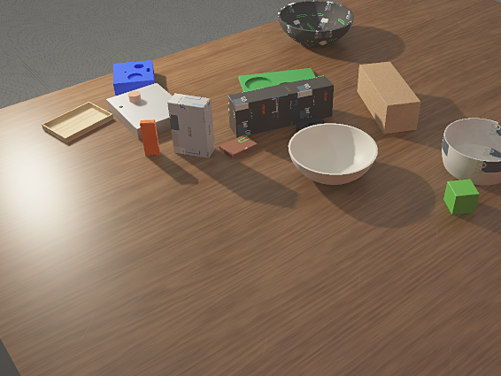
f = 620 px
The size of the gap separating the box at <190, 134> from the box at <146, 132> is 2.3 cm.
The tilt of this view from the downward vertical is 51 deg.
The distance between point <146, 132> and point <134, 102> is 13.6 cm.
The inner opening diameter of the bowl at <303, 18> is 15.2 cm.
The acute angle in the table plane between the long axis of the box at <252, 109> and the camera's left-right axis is 20 deg.
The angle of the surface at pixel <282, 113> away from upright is 0 deg.
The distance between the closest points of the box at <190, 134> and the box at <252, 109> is 4.6 cm.
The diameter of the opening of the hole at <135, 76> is 2.8 cm.
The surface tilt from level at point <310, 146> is 50 deg.
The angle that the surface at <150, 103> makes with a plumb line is 90 deg.
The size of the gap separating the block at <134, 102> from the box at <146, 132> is 4.0 cm.
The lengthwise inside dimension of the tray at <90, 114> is 9.4 cm.
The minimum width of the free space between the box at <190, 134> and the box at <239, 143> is 0.8 cm.
